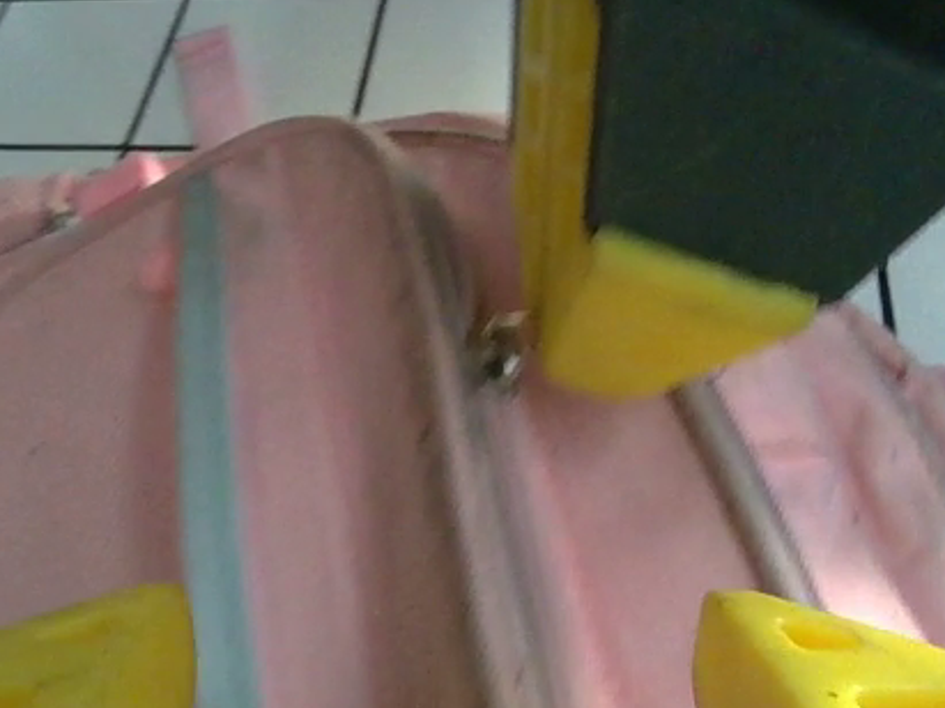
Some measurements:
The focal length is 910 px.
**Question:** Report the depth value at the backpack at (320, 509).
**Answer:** Around 15.6 centimetres.

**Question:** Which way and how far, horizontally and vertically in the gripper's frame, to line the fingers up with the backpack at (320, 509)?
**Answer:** Left by 2.0 centimetres, down by 2.9 centimetres.

